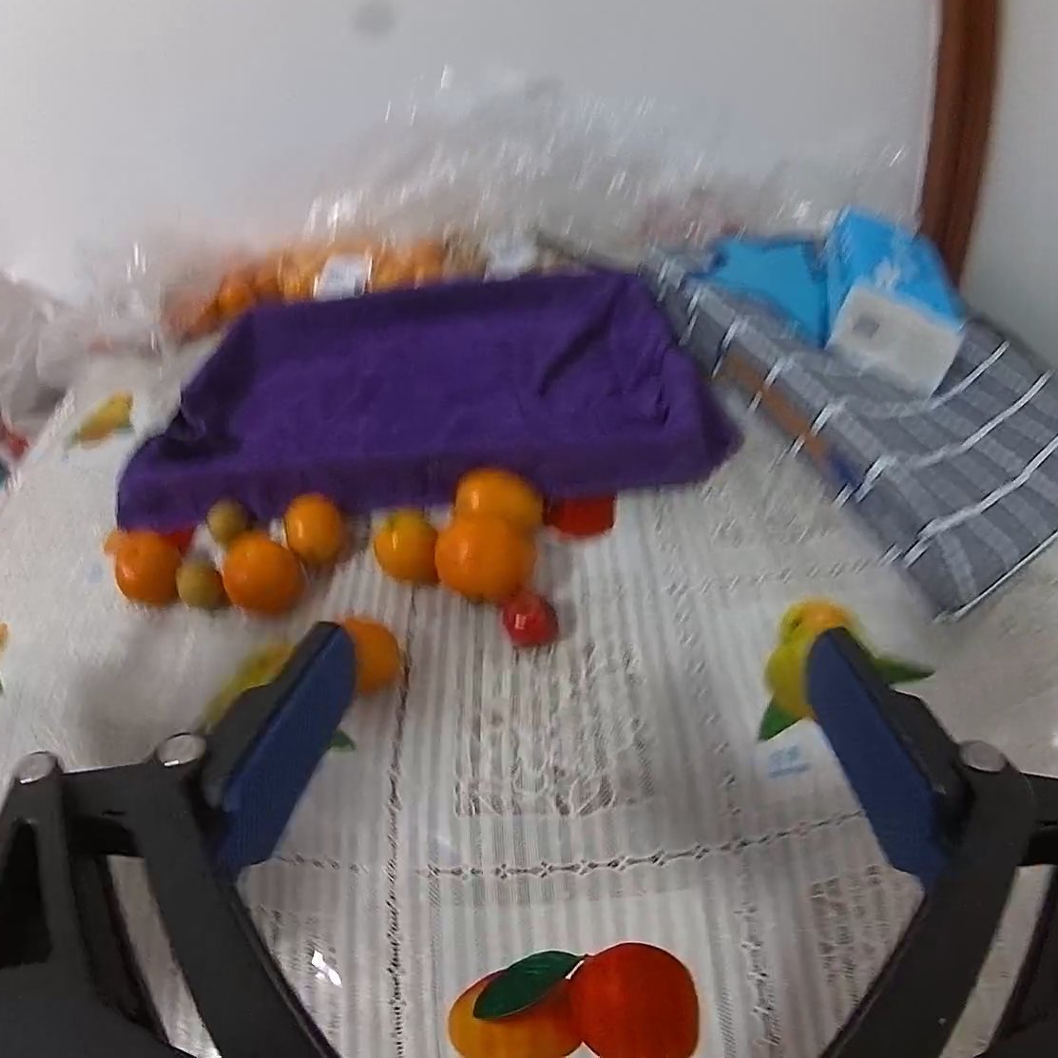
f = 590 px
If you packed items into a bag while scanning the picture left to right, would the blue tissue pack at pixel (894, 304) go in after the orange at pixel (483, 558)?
yes
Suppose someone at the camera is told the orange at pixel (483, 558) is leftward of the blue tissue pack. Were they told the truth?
yes
